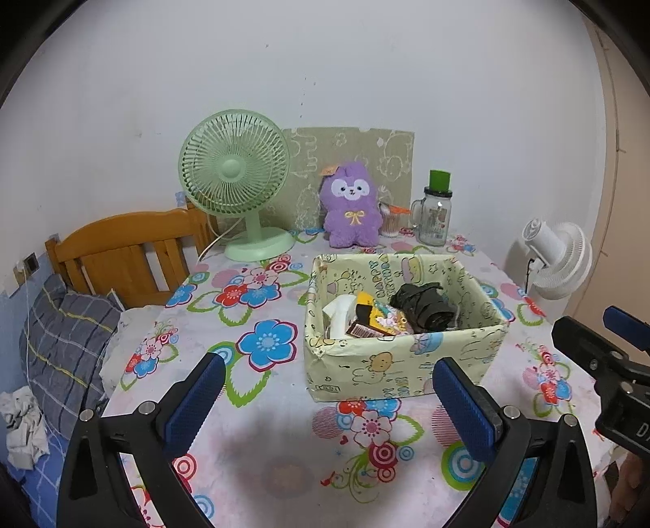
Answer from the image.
**Question:** If the photo were rotated 90 degrees clockwise, which would be further left: the yellow printed packet located at (378, 317) or the green desk fan located at (235, 179)?
**Answer:** the yellow printed packet

**Question:** Should a centred tool travel towards or away from the left side of the frame to grab the wooden headboard located at (122, 244)?
**Answer:** towards

**Question:** Seen from the camera, does reaching the green desk fan located at (235, 179) from its left put the hand between the purple plush toy located at (351, 215) and the green desk fan located at (235, 179)?
**Answer:** no

**Question:** To shove the wooden headboard located at (122, 244) toward the middle of the image, which side of it do you press on, left or right?
**Answer:** left

